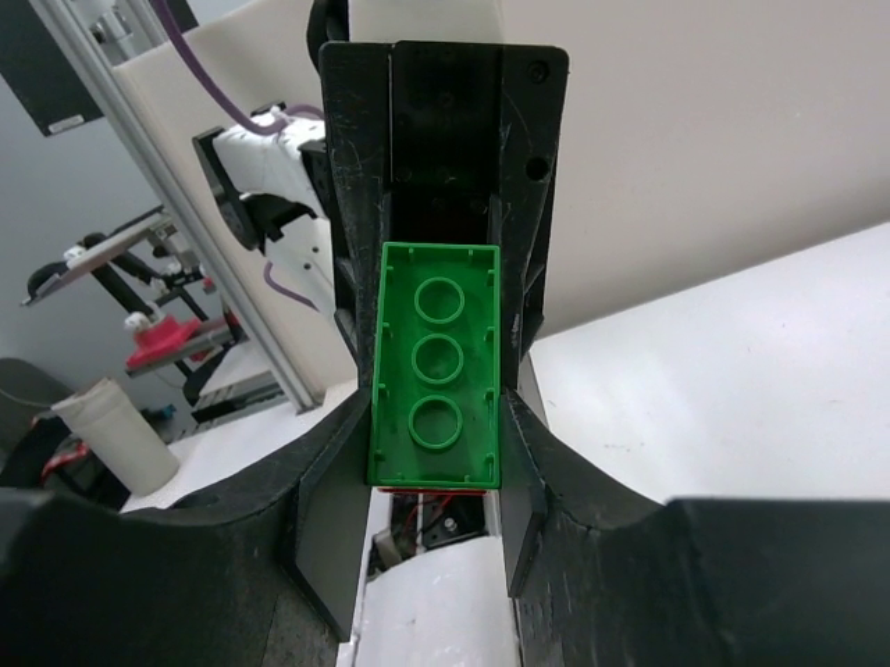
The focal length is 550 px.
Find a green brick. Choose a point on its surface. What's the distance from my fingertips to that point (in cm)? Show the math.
Where the fingertips would meet: pixel (435, 399), depth ~ 14.9 cm
Green brick: pixel (437, 368), depth ~ 13.8 cm
Ahead = object depth - fingertip depth = 13.8 - 14.9 = -1.1 cm
Right of the fingertips ~ 0.1 cm
Down from the fingertips ~ -0.9 cm
Total distance = sqrt(ahead**2 + right**2 + down**2) = sqrt((-1.1)**2 + 0.1**2 + (-0.9)**2) = 1.4 cm
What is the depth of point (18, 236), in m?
2.17
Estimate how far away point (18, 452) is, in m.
2.15
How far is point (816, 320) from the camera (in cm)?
62.3
